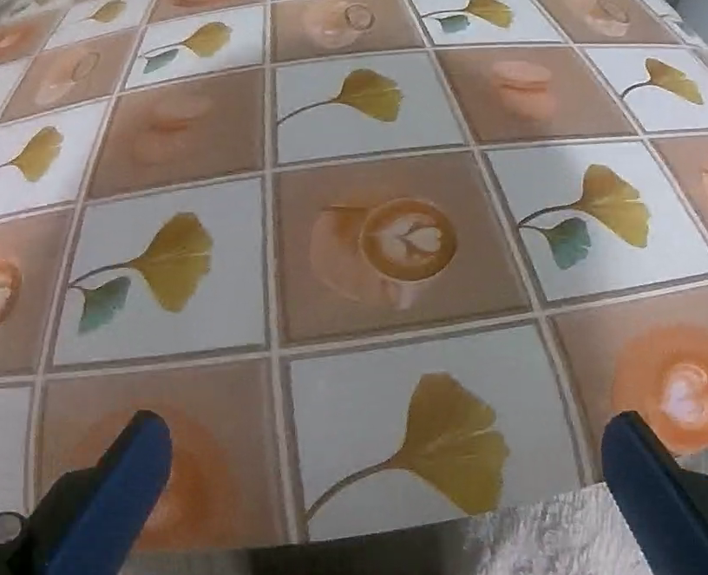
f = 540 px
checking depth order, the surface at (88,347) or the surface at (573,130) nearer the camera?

the surface at (88,347)

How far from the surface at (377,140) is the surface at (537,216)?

8.5cm

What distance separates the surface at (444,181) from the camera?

23.4cm

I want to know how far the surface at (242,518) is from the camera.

15.5cm

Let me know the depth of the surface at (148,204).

23.6cm

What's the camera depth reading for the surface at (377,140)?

25.1cm

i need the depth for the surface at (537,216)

22.0cm

